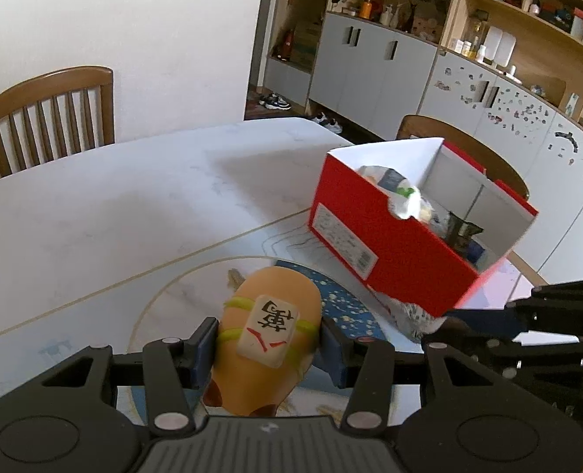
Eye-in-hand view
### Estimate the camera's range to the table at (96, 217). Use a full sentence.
The table at (96, 217) appears at a camera distance of 355 mm.

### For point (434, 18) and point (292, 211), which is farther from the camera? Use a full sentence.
Between point (434, 18) and point (292, 211), the greater distance from the camera belongs to point (434, 18).

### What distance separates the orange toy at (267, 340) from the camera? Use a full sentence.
From where the picture was taken, the orange toy at (267, 340) is about 122 mm away.

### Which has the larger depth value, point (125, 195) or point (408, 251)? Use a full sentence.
Of point (125, 195) and point (408, 251), the one farther from the camera is point (125, 195).

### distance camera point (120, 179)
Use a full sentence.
The distance between the lens and point (120, 179) is 421 mm.

